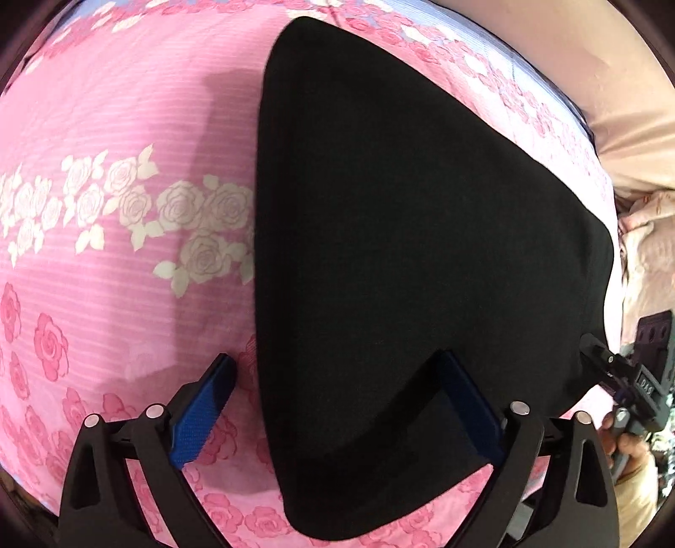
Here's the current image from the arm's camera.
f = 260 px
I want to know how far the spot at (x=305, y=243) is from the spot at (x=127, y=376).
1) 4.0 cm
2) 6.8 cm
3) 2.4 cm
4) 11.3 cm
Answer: 4
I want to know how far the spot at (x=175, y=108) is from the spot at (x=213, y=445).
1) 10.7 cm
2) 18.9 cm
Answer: 2
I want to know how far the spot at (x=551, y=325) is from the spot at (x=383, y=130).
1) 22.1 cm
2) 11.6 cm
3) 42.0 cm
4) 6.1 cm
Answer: 1
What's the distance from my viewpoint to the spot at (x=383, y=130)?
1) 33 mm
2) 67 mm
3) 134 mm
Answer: 3
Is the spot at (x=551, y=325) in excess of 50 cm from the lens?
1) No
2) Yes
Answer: 1
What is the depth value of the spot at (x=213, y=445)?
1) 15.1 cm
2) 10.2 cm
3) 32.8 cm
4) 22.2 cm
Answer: 2
